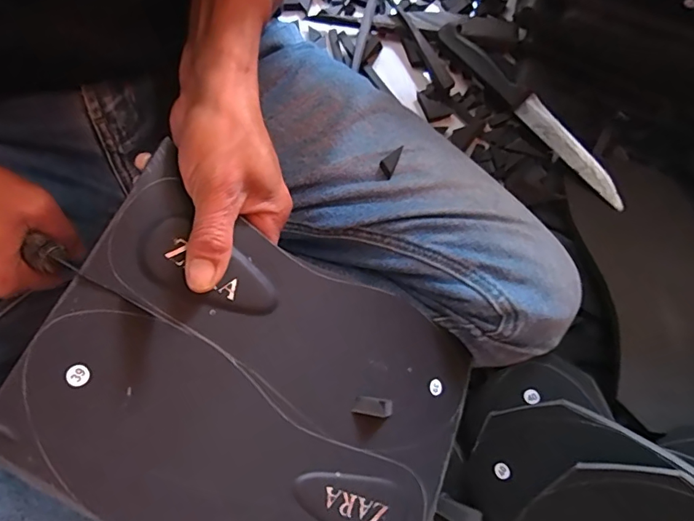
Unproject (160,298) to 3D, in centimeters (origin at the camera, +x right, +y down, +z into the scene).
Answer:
(-10.2, 2.1, 24.6)

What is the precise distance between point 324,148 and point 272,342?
6.39 inches

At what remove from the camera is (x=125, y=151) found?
33.2 centimetres

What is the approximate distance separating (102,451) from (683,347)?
0.41 metres

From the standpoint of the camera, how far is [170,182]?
0.25m

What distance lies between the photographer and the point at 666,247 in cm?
42.0

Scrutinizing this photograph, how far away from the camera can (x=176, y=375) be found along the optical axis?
24.9 centimetres

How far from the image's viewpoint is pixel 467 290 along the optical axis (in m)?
0.32

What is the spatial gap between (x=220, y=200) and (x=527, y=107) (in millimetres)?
365

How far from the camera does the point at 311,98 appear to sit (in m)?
0.37

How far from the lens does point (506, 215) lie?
1.113 ft

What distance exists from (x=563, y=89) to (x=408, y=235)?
300 millimetres

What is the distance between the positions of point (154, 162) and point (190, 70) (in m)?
0.06

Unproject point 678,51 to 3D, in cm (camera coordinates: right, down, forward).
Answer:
(30.1, -19.1, 45.2)

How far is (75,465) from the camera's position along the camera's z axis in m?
0.22

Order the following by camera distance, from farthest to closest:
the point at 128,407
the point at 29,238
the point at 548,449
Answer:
the point at 548,449 > the point at 29,238 > the point at 128,407

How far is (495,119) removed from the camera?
0.52m

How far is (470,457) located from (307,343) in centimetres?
17.0

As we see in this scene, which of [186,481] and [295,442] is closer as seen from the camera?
[186,481]

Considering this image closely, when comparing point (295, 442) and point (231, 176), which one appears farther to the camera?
point (295, 442)

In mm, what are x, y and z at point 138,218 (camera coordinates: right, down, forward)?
(-112, -23, 242)

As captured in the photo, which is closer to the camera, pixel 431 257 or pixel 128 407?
pixel 128 407

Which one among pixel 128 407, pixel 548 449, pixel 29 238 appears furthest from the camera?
pixel 548 449
